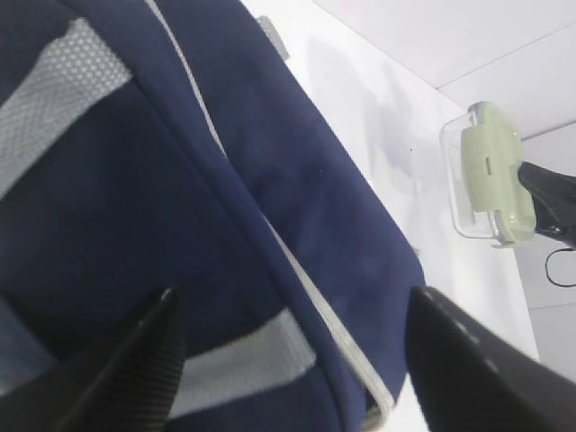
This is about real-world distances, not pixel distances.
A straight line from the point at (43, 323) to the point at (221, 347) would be 6.2 centimetres long.
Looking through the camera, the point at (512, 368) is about 7.8 centimetres away.
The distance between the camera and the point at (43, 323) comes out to 15.4 centimetres.
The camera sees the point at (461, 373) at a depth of 8.7 centimetres.
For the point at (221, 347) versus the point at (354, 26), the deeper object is the point at (354, 26).
